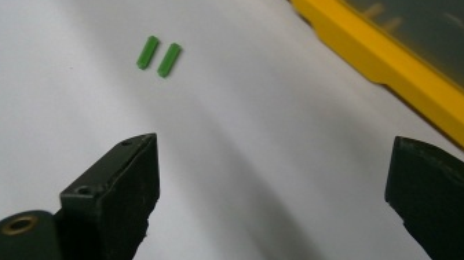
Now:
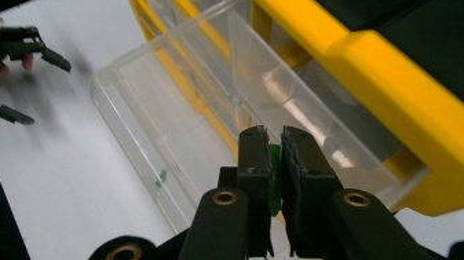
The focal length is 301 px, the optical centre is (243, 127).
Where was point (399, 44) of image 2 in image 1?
out of view
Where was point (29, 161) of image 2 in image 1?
out of view
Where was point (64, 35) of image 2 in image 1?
out of view
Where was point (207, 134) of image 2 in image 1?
out of view
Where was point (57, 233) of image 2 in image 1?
out of view
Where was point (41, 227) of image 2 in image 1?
out of view
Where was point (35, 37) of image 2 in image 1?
out of view
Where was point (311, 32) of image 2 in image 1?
out of view
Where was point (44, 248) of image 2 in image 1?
out of view
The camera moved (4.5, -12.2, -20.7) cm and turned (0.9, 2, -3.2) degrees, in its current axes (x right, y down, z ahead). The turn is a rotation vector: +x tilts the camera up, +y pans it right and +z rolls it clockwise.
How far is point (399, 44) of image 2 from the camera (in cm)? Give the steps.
Match in image 1: out of view, so can't triangulate
Depth by eye ≈ 11.1 cm
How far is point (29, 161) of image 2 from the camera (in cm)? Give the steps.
Match in image 1: out of view, so can't triangulate
Depth by eye ≈ 42.9 cm
